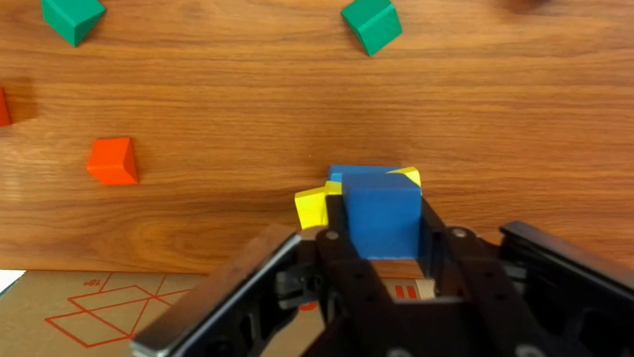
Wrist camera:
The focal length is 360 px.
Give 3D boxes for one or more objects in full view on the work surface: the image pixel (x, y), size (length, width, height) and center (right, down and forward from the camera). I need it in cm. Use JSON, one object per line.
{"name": "orange cube", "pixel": [111, 161], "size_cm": [3.8, 3.2, 2.3], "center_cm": [-16.5, -1.3, 29.8]}

